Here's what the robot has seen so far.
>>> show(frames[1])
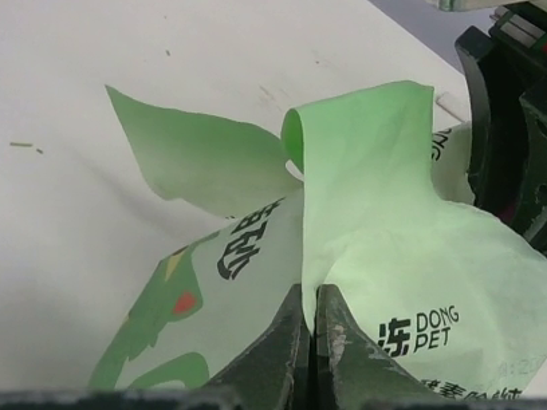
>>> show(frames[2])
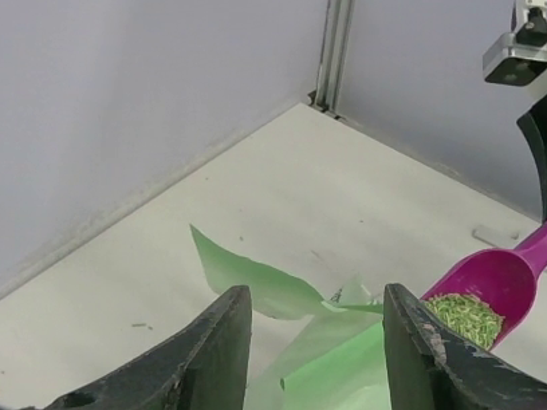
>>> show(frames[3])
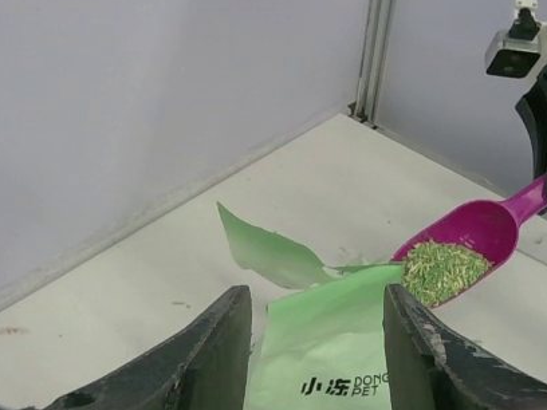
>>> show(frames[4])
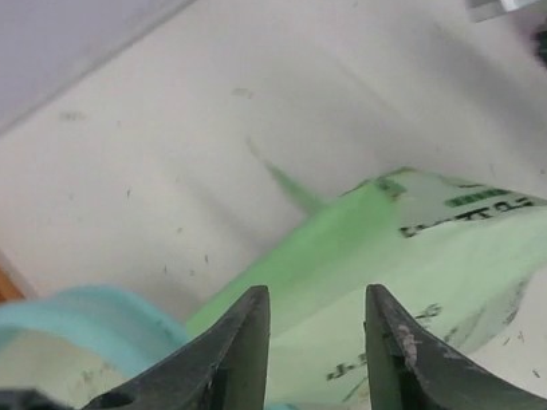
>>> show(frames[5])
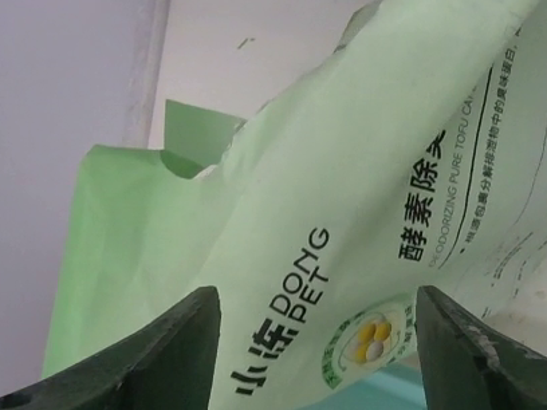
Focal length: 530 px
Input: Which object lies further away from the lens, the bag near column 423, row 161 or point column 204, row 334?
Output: The bag near column 423, row 161.
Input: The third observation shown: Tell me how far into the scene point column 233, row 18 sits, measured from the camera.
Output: About 27.5 inches.
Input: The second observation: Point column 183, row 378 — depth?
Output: About 3.3 inches.
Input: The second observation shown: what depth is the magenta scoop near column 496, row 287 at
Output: About 14.0 inches.
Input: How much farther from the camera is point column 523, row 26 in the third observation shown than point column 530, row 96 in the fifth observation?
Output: 10.1 inches.
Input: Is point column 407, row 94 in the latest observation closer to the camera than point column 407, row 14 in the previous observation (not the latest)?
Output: Yes.
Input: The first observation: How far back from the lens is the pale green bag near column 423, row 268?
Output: About 7.2 inches.
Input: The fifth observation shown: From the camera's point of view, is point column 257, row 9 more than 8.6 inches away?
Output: Yes.
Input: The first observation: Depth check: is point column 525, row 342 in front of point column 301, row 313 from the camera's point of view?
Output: No.
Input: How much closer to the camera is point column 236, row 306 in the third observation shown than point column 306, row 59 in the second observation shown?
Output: 30.6 inches.
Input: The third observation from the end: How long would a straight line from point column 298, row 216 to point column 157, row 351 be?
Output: About 27.0 inches.
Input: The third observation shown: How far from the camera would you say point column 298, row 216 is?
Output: About 30.7 inches.
